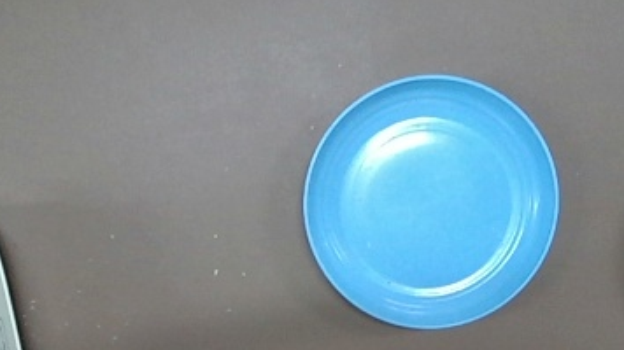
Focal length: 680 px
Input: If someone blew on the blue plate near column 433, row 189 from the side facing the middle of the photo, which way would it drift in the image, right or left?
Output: Right.
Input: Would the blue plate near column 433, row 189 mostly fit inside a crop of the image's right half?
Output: Yes.
